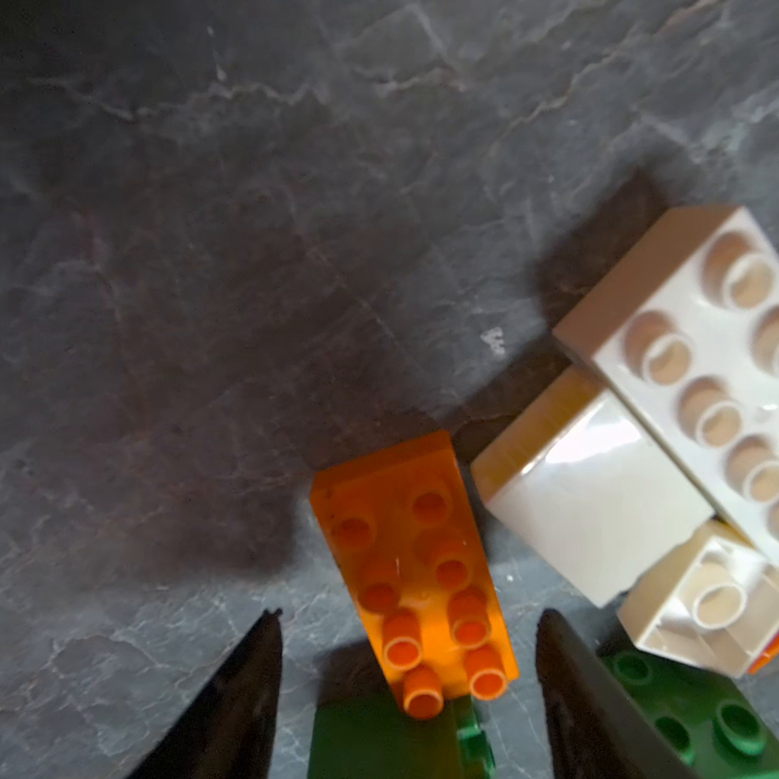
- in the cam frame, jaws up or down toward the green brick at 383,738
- down
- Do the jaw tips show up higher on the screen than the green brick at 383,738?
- yes
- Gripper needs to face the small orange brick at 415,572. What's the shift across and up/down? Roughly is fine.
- right 0 cm, up 1 cm
